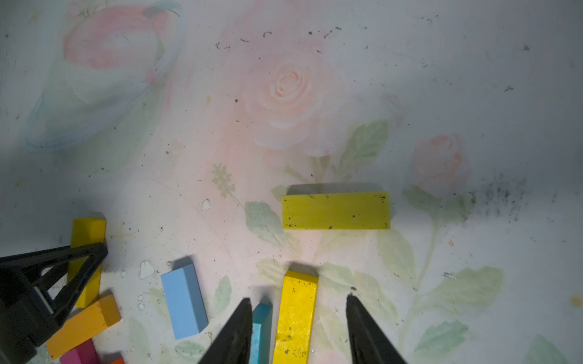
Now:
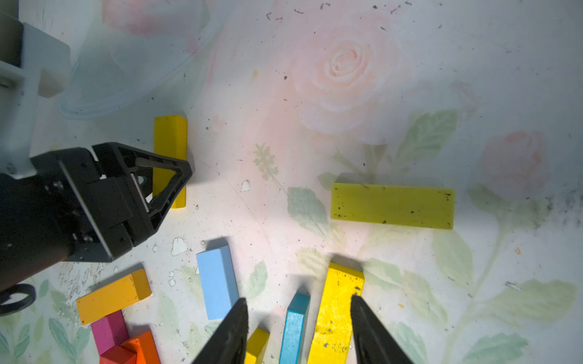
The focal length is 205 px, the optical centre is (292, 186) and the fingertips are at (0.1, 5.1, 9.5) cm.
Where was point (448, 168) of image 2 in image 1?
[384, 173]
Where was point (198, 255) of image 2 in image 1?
[162, 276]
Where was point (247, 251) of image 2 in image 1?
[210, 267]
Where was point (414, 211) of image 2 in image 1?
[355, 215]
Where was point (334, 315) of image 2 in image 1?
[292, 321]
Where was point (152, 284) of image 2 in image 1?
[121, 310]
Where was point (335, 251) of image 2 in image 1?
[292, 260]
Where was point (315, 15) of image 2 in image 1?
[259, 43]
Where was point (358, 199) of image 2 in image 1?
[305, 208]
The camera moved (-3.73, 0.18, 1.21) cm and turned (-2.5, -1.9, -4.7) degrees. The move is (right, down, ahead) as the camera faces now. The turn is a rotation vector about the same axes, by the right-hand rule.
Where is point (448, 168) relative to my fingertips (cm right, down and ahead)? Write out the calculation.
Match in image 1: (384, 173)
Lens distortion: small
With the camera's turn undone = (384, 173) rotated by (2.5, 1.9, 4.7) degrees = (394, 172)
Shift in x = 394 - 448 = -54 px
Pixels from centre = 394 - 292 = 102 px
Depth = (focal length * move right - pixels from centre * move ahead) / shift = (205 * (-3.73) - 102 * 1.21) / (-54) = (-764.65 - 123.42) / (-54) = -888.07 / (-54) = 16.4 cm
Right of the camera = (x - centre x) * depth / focal length = (448 - 292) * 16.4 / 205 = 12.5 cm
Down from the camera = (y - centre y) * depth / focal length = (168 - 186) * 16.4 / 205 = -1.4 cm
From the fingertips = (right, down, depth) - fingertips = (12.5, -1.4, 16.4) - (0.1, 5.1, 9.5) = (12.4, -6.5, 6.9) cm
Between the fingers? no
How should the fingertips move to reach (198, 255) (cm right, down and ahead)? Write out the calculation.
Match in image 1: (162, 276)
Lens distortion: small
With the camera's turn undone = (162, 276) rotated by (2.5, 1.9, 4.7) degrees = (167, 254)
Shift in x = 167 - 198 = -31 px
Pixels from centre = 167 - 292 = -125 px
Depth = (focal length * move right - pixels from centre * move ahead) / shift = (205 * (-3.73) - (-125) * 1.21) / (-31) = (-764.65 - (-151.25)) / (-31) = -613.4 / (-31) = 19.8 cm
Right of the camera: about -9.1 cm
Down from the camera: about 6.2 cm
From the fingertips = (right, down, depth) - fingertips = (-9.1, 6.2, 19.8) - (0.1, 5.1, 9.5) = (-9.2, 1.1, 10.3) cm
Between the fingers? no
